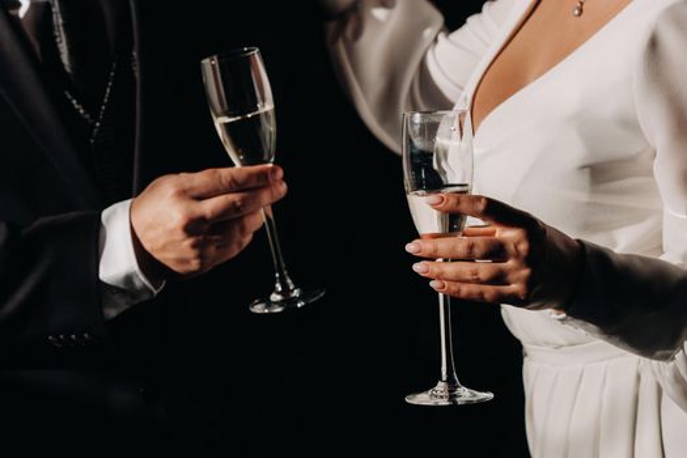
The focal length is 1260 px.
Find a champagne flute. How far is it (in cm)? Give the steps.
Pixel: (424, 179)
Endpoints: (435, 111), (448, 405)
Size in pixels = √((448 − 435)² + (405 − 111)²) = 294 px
Physical size ≈ 21.7 cm
Distance from the camera = focal length × physical size / size in pixels = 1260 × 21.7 / 294 = 93.0 cm
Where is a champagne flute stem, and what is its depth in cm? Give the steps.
Pixel: (446, 342)
Endpoints: (441, 293), (449, 384)
Size in pixels = √((449 − 441)² + (384 − 293)²) = 91 px
Physical size ≈ 7.4 cm
Distance from the camera = focal length × physical size / size in pixels = 1260 × 7.4 / 91 = 102.5 cm
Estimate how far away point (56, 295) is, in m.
1.201
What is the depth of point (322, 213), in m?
1.479
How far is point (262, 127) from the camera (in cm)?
107.4
